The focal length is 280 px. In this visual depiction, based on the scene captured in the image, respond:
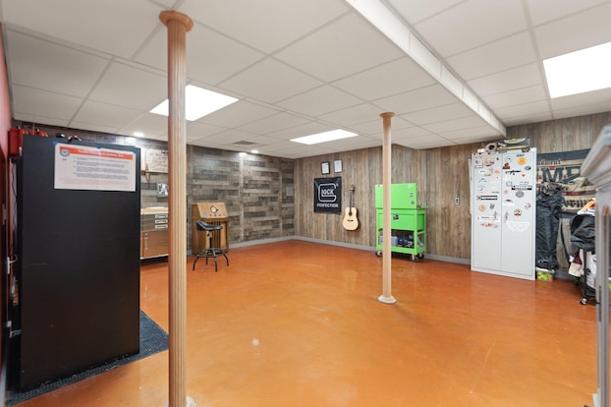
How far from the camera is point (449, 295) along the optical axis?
3818mm

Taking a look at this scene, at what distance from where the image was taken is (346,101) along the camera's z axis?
11.0 ft

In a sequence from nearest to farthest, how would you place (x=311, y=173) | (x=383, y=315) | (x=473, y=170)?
(x=383, y=315), (x=473, y=170), (x=311, y=173)

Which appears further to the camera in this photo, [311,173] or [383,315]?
[311,173]

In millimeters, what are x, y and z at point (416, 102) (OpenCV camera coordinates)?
(1277, -1164, 3292)

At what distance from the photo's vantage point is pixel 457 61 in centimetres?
265

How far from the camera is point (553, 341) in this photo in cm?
261

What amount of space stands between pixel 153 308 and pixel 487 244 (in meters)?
5.18

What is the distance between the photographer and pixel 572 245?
3681 mm

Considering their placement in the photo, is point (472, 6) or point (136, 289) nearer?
point (472, 6)

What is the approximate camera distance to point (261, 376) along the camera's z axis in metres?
2.11

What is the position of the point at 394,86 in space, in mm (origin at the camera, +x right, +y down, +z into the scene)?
(883, -1167, 2829)

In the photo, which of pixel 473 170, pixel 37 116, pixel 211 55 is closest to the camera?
pixel 211 55

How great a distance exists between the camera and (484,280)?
449 centimetres

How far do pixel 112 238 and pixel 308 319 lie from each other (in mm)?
2018

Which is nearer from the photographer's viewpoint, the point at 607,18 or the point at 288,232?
the point at 607,18

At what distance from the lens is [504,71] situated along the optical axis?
2813 mm

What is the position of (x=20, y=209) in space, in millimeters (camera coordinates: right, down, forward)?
(-1916, 43, 1903)

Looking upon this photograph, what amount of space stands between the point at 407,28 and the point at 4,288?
363 cm

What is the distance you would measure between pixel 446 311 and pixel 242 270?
10.7ft

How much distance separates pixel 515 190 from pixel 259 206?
5709 millimetres

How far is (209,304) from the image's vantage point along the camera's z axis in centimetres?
347

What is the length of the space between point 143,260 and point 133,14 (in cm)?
484
